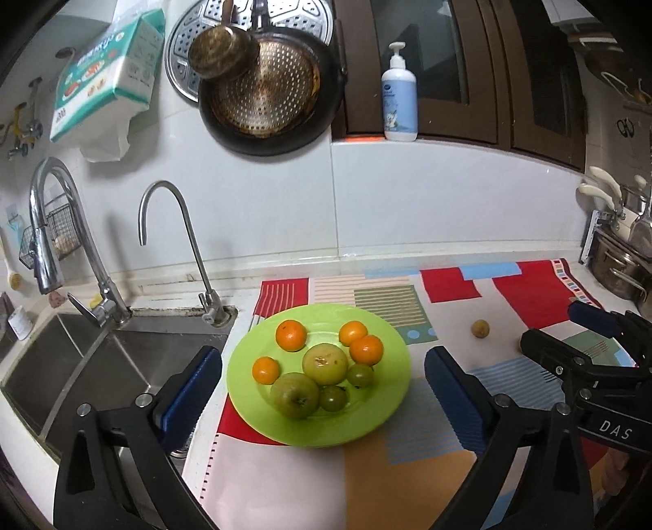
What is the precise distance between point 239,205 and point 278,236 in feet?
0.300

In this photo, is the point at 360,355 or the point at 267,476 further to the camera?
the point at 360,355

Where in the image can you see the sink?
(102, 359)

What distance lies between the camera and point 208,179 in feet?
1.267

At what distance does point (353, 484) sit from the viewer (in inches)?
6.62

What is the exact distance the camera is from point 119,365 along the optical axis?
0.329 meters

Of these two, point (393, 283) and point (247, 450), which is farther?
point (393, 283)

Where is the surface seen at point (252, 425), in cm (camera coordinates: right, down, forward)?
(-7.1, 14.9, 21.3)

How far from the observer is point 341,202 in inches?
16.27

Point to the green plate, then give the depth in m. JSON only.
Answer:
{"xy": [361, 413], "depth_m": 0.227}

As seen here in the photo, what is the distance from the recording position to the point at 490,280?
16.20 inches

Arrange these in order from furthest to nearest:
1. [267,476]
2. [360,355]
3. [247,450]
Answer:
[360,355], [247,450], [267,476]

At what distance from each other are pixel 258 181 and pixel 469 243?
0.421m

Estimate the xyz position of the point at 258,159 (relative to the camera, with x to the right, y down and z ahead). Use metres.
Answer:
(-0.107, -0.194, 0.372)

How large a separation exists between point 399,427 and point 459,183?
1.328 feet

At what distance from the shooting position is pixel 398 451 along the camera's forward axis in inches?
7.58

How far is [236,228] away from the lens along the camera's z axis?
0.436 meters

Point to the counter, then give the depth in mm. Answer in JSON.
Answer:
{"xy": [285, 481], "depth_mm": 174}

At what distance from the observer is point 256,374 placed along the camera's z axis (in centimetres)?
26.6

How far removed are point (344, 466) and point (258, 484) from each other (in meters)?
0.084
